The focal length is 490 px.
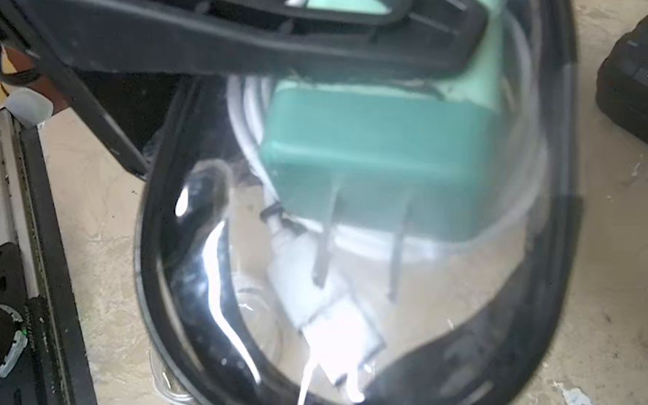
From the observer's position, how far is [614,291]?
1.288ft

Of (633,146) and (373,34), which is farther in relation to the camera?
(633,146)

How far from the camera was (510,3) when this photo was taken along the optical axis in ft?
0.299

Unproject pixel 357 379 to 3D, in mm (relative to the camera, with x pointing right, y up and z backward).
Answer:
(5, -25, -80)

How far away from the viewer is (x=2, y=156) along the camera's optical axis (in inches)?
22.18

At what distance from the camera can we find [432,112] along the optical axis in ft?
0.270

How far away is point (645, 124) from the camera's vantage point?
0.430 metres

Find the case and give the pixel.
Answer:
(358, 203)

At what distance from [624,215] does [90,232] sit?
49.1cm

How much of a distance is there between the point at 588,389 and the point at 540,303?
0.343 meters

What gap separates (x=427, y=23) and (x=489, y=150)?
0.023m

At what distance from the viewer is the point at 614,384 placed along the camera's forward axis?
1.187ft

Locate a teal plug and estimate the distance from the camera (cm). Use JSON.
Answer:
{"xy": [374, 160], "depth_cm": 8.1}

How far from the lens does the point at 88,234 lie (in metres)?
0.490

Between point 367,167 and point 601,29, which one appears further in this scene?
point 601,29

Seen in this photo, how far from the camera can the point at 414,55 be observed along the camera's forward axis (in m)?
0.082

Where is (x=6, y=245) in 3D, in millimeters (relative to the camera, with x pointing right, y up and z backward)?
(-319, -38, -486)

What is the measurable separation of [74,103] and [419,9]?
0.084 meters

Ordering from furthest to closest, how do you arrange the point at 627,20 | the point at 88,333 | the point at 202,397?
the point at 627,20 → the point at 88,333 → the point at 202,397
